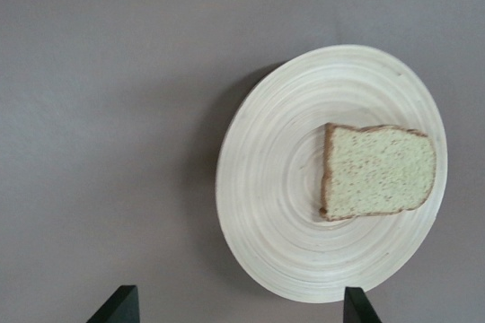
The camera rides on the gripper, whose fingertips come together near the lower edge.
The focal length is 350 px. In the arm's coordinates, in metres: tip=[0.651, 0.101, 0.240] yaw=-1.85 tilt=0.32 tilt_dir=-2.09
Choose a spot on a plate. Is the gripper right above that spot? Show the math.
Plate: at (305, 257)
Where the gripper would land: (188, 199)
Offset right in the image ≈ 0.136 m
Offset up in the image ≈ -0.081 m
Image right, in the arm's axes = (cos(yaw), sin(yaw)) = (cos(-1.85), sin(-1.85)) = (-0.276, -0.961)
Image up, in the arm's axes = (-sin(yaw), cos(yaw)) = (0.961, -0.276)
Move = offset right × image right + offset up × image up = 0.136 × (-0.276, -0.961) + (-0.081) × (0.961, -0.276) = (-0.115, -0.108) m
Target = tip + move = (0.651, 0.101) + (-0.115, -0.108) = (0.536, -0.007) m
Length of the move = √((-0.115)² + (-0.108)²) = 0.158 m
Lined up (within 0.02 m)? 0.158 ≥ 0.02, so no
